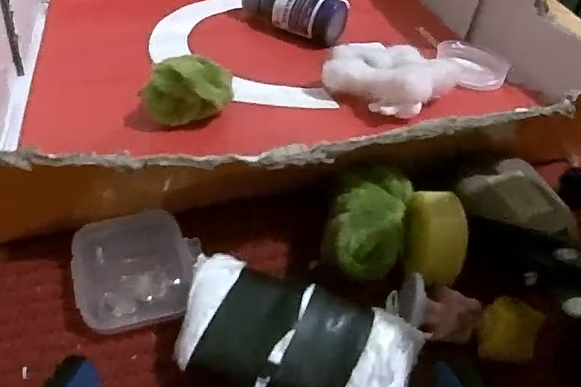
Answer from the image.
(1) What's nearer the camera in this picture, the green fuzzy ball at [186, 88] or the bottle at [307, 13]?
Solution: That's the green fuzzy ball.
